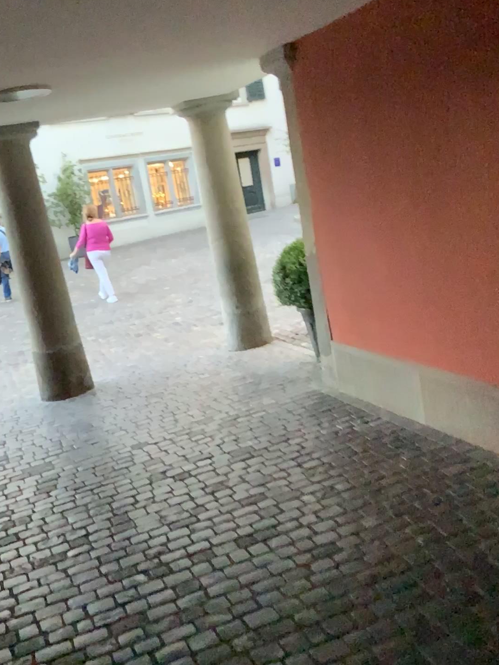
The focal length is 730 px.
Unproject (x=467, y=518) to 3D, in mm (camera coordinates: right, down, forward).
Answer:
(852, 726, 2860)

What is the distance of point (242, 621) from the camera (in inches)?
95.0

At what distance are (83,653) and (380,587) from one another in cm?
102

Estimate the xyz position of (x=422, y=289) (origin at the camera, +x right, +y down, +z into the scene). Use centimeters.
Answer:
(88, -22, 373)

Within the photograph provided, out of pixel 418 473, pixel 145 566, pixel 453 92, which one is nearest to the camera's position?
pixel 145 566

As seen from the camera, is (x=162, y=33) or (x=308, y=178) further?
(x=308, y=178)

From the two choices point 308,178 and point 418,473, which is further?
point 308,178

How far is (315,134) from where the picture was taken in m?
4.38

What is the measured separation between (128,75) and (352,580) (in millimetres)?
3038

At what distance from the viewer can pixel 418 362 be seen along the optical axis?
3.92m

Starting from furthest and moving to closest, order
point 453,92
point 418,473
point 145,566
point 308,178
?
point 308,178
point 418,473
point 453,92
point 145,566

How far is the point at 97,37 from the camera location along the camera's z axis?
312cm

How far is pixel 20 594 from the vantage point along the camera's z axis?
286 cm

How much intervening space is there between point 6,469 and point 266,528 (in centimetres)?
204

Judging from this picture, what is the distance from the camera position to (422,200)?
3546mm

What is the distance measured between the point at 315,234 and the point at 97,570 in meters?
2.57

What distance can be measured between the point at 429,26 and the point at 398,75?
1.02ft

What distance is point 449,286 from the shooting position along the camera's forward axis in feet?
11.5

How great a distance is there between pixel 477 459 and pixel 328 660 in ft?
5.15

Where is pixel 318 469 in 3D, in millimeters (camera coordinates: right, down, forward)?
(340, 676, 3600)

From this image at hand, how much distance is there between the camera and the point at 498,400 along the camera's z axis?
3337 millimetres

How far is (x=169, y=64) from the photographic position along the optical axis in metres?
4.07
